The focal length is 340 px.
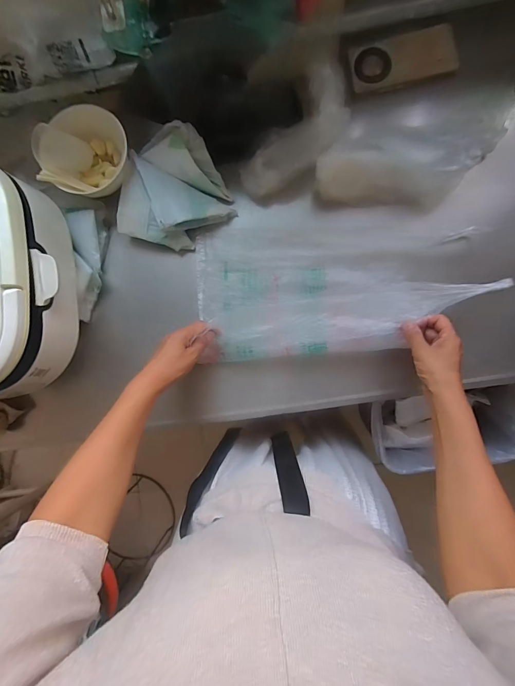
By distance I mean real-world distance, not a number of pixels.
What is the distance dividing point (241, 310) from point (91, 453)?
300 millimetres

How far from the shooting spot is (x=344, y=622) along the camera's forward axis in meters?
0.20

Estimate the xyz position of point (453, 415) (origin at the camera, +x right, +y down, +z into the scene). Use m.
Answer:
(0.232, 0.086, 0.401)

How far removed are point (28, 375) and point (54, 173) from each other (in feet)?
1.02

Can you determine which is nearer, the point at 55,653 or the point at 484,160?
the point at 55,653

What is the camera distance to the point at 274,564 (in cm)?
23.4

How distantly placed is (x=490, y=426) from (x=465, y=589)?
16.02 inches

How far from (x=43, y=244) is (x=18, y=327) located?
0.13 meters

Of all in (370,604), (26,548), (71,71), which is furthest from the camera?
(71,71)

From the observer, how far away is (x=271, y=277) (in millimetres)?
561

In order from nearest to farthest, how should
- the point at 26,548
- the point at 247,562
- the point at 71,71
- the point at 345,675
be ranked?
1. the point at 345,675
2. the point at 247,562
3. the point at 26,548
4. the point at 71,71

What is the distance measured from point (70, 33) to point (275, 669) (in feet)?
2.24

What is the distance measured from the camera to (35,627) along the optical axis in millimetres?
224

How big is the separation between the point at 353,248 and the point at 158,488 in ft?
4.19

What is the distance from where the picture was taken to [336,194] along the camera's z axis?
0.53 m

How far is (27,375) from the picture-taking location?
18.36 inches

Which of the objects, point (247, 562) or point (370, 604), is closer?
point (370, 604)

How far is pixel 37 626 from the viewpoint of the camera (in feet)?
0.74

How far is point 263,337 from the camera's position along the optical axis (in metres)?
0.53

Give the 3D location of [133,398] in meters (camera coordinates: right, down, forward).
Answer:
(-0.155, 0.069, 0.424)

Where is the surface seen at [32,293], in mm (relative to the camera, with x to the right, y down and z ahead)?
(-299, -66, 449)

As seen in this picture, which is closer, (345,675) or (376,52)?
(345,675)

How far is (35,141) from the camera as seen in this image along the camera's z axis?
0.51 meters
